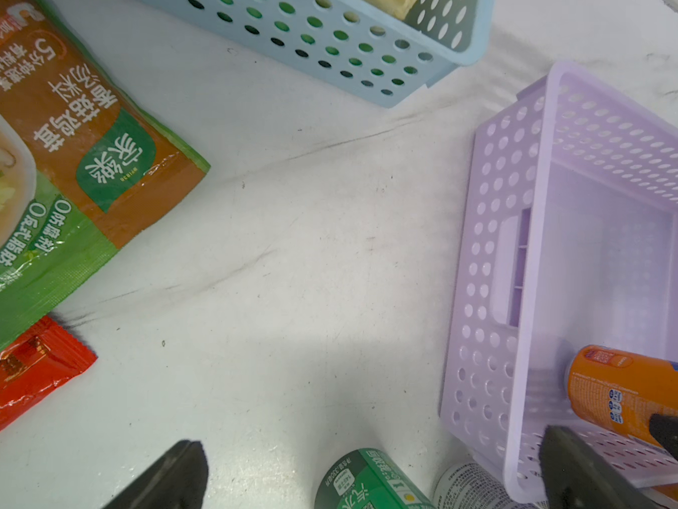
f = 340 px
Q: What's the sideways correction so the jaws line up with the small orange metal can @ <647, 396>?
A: Right 21.1 cm.
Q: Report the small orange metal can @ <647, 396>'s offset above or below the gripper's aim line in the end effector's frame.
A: Down 10.3 cm.
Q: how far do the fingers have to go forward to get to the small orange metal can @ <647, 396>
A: Roughly 11.3 cm.
